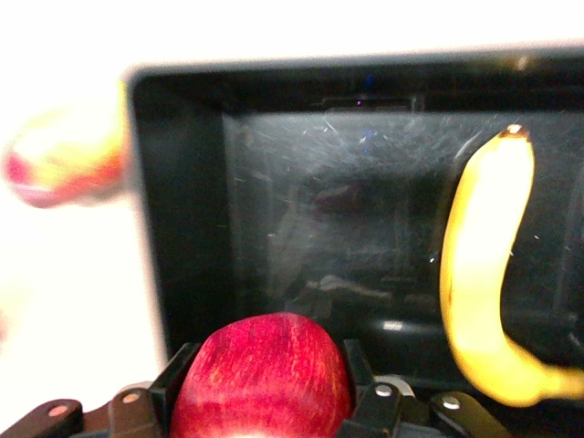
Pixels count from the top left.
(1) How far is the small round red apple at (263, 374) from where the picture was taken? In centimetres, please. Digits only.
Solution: 11.9
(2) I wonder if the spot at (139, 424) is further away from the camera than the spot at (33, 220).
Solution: No
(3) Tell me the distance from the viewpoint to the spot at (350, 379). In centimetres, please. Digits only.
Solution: 12.8
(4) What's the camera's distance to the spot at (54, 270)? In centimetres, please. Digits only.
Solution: 32.6
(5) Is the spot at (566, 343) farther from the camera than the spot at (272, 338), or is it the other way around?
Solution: spot at (566, 343)
